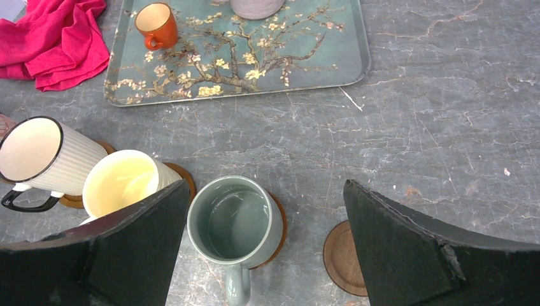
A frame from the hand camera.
1. how far do the fingers have to go forward to get to the grey-green mug at pixel <235, 221>
I need it in centimetres.
Around 8.2 centimeters
2. Could you estimate how far the white ribbed mug at pixel <49, 155> is from the fingertips of the gripper (centimetres)?
Around 35.6 centimeters
3. L/R offset to the grey-green mug at pixel <235, 221> from the tips (centimetres)?
Left: 4.3 centimeters
4. How far is it, along the gripper's heading, from the fingertips to the small orange cup at pixel <154, 19> (centimetres)?
Around 37.6 centimeters
5. Tell the distance of the fingers tips to the brown coaster at pixel <340, 258>. I need it in centimetres.
Around 23.8 centimeters
6. teleop check: sideways distance from claw to the small orange cup at pixel <154, 19> (centimetres)?
Left: 18.7 centimeters
